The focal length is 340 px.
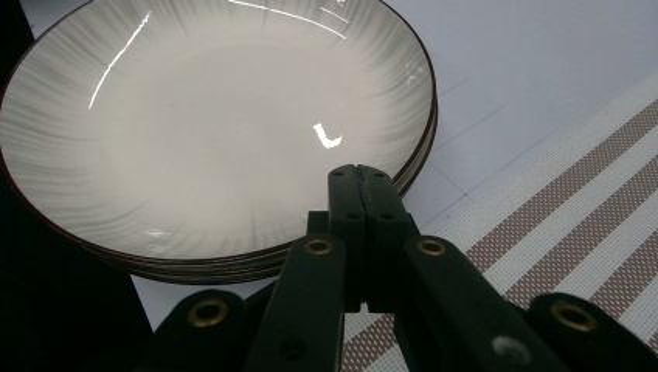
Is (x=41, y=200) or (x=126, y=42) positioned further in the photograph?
(x=126, y=42)

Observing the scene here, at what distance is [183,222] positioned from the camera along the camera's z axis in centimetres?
16.0

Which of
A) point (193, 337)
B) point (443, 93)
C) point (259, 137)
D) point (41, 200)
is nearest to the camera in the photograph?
point (193, 337)

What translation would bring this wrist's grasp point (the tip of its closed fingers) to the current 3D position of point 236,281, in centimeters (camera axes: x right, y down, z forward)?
(-4.4, 3.0, 1.5)

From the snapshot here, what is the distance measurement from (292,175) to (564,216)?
0.135m

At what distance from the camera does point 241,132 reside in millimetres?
189

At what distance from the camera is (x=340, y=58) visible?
8.27 inches

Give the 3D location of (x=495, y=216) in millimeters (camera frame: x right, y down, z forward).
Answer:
(81, 15, 163)

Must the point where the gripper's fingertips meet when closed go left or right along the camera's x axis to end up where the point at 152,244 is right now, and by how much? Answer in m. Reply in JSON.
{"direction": "left", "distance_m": 0.085}

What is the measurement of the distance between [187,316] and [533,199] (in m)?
0.171

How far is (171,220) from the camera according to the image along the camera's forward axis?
16.1 centimetres

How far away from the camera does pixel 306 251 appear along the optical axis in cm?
6.8

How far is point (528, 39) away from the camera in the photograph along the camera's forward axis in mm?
244

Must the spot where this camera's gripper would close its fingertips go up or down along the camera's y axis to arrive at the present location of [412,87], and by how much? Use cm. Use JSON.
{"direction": "up", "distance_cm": 5.8}

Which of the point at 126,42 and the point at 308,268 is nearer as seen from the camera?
the point at 308,268

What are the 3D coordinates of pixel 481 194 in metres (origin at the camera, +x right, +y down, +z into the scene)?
(0.078, 0.005, 0.170)

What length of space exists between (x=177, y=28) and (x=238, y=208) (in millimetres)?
137

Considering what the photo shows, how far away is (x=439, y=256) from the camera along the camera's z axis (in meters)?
0.066

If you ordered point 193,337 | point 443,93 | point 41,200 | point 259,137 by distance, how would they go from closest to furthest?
point 193,337
point 41,200
point 259,137
point 443,93

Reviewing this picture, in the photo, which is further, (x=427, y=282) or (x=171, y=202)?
(x=171, y=202)

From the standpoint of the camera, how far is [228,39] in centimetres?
22.3

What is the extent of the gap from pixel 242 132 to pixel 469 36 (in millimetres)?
180

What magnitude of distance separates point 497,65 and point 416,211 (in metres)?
0.134

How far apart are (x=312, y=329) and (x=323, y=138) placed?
0.475ft

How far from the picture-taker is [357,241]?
3.06 inches

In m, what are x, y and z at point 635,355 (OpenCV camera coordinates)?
(0.043, 0.024, 0.047)

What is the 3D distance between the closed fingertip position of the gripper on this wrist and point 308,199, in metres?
0.057
